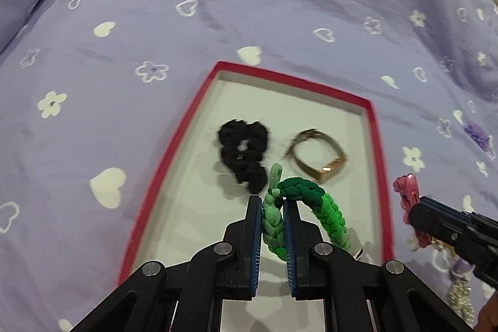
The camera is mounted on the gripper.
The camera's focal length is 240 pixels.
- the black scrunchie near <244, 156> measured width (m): 0.04
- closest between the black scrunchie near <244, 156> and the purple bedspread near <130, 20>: black scrunchie
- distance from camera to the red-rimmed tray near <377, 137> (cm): 26
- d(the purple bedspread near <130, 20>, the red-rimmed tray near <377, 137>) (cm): 40
